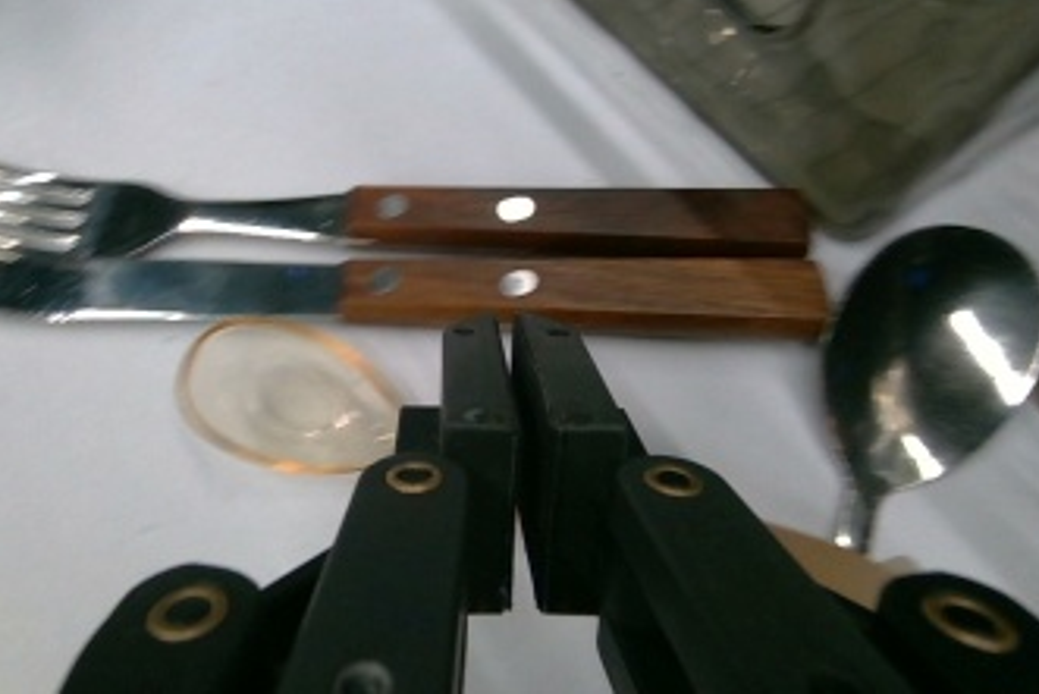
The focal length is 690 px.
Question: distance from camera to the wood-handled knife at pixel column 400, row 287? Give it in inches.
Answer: 5.4

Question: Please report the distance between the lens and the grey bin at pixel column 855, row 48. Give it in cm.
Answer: 11.9

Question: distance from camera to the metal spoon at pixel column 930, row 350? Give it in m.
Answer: 0.119

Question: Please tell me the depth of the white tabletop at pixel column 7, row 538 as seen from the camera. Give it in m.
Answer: 0.131

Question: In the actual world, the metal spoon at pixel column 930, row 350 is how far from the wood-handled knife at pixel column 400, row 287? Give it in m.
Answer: 0.097

